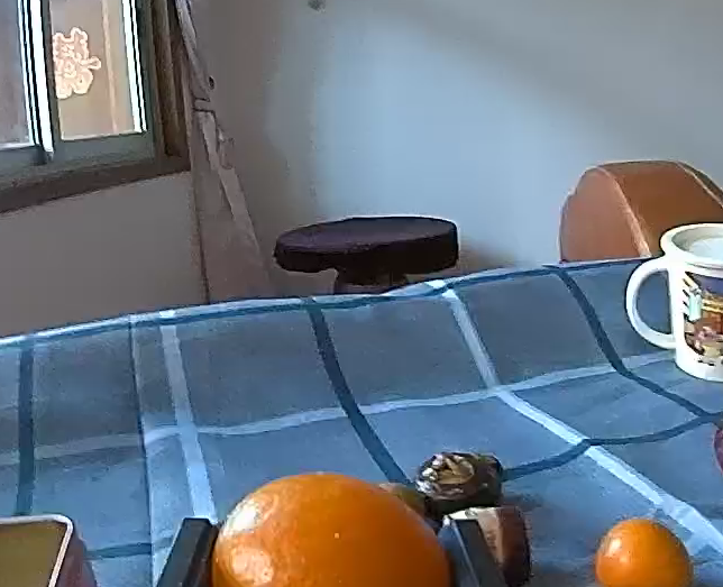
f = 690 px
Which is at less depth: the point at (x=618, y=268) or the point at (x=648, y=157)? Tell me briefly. The point at (x=618, y=268) is closer.
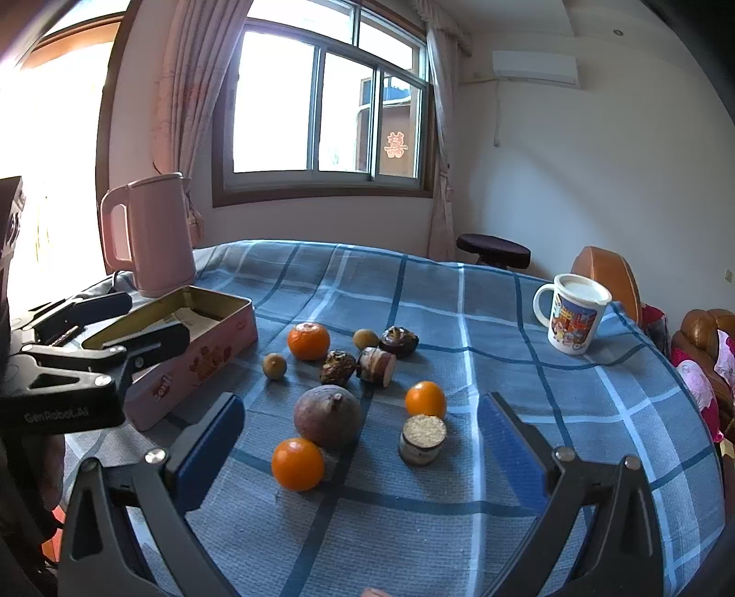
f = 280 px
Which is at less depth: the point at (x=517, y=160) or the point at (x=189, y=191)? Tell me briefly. The point at (x=189, y=191) is closer.
